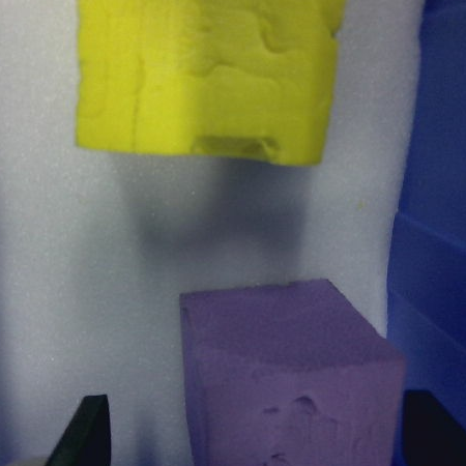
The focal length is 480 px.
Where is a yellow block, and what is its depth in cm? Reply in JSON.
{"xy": [197, 68], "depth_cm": 10.6}
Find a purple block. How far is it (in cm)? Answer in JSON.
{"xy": [293, 382], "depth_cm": 13.3}
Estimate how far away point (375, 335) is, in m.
0.149
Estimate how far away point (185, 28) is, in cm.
10.3
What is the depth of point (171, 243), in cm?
17.8
